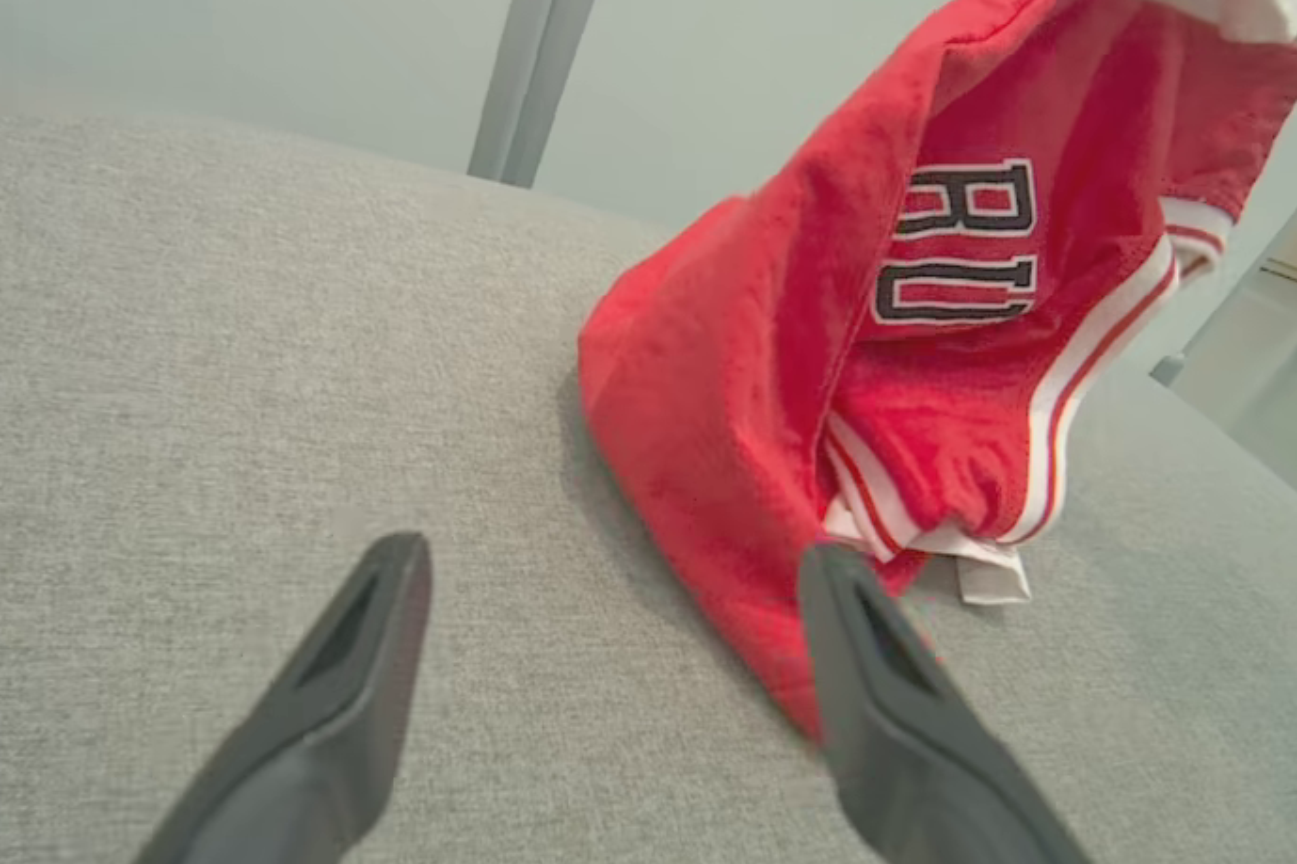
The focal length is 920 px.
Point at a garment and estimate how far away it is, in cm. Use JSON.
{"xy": [870, 441], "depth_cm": 28.2}
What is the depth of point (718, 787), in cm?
21.5
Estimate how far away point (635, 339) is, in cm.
25.7
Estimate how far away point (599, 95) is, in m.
0.747
